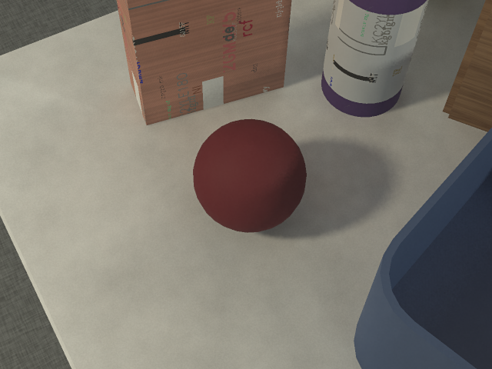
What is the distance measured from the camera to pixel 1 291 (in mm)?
1262

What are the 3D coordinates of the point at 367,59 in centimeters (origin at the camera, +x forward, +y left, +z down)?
(46.4, -7.5, -7.6)

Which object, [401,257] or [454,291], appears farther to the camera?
[454,291]

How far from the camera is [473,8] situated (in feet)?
1.866

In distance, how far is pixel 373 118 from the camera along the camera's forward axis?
51.2 centimetres

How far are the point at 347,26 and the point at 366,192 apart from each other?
105 mm

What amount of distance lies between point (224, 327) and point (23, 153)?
0.177m

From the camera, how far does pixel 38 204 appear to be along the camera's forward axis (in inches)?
18.57

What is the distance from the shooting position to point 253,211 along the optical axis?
41.9cm

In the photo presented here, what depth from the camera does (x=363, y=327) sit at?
0.399 m

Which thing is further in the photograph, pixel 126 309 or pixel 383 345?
pixel 126 309

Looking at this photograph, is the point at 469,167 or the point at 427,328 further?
the point at 427,328

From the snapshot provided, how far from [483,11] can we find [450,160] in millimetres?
103

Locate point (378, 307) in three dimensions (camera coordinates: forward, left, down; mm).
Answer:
(360, -63, 58)

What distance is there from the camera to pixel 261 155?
1.360ft

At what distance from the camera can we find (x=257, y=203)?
1.367ft

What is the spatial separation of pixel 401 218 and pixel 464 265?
0.047 meters
